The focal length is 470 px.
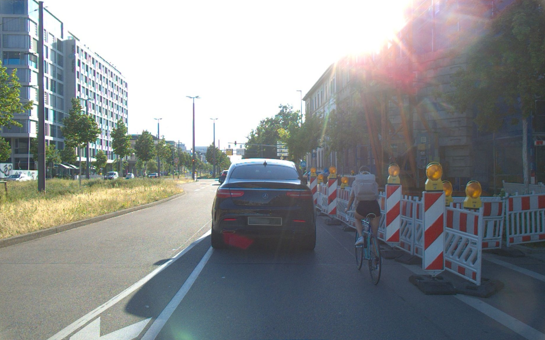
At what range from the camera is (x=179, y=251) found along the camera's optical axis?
8865 mm

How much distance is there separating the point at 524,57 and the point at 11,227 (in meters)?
11.7

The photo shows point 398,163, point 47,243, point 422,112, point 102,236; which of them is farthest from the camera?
point 422,112

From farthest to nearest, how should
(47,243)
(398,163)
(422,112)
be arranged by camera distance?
1. (422,112)
2. (398,163)
3. (47,243)

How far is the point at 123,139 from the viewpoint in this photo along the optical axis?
39219 mm

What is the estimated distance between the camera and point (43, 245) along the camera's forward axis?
9366 mm

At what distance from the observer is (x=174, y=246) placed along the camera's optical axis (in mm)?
9447

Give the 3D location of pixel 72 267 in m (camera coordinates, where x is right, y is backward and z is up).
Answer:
(-3.11, -7.40, -1.45)

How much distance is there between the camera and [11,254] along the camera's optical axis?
8.48 metres

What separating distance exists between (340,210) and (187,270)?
7.57 m

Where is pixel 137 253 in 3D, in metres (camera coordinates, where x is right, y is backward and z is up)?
(-2.43, -8.58, -1.44)

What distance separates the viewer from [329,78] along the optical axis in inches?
2150

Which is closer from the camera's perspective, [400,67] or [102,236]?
[102,236]

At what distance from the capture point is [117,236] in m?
10.6

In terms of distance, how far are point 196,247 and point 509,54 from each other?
767 cm

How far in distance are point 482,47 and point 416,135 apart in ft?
16.5

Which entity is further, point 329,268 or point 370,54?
point 370,54

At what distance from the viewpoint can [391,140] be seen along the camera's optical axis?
589 inches

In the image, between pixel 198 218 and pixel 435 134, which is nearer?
pixel 435 134

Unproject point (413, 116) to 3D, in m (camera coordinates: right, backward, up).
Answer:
(4.25, -14.30, 1.55)

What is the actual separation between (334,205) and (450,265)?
7966 mm

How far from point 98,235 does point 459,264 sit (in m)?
7.84

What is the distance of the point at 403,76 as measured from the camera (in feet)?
44.5
